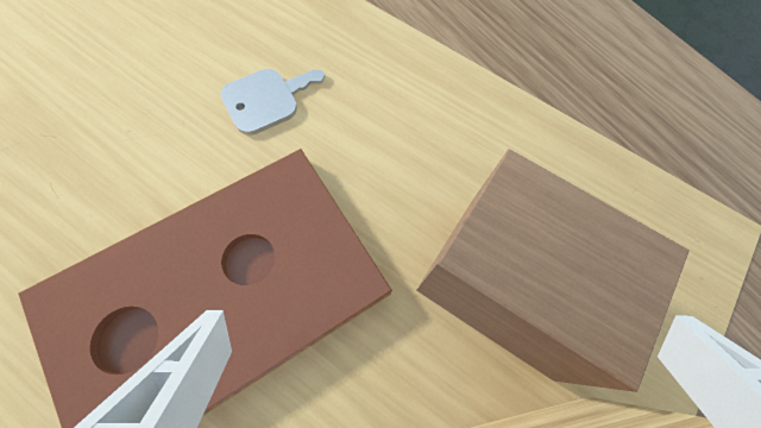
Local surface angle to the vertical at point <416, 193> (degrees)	90
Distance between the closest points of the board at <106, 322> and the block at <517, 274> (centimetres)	1
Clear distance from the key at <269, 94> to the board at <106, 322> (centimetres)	2
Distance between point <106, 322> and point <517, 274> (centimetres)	14
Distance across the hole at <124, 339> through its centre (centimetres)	2
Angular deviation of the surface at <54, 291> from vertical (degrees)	90
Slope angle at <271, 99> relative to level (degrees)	0
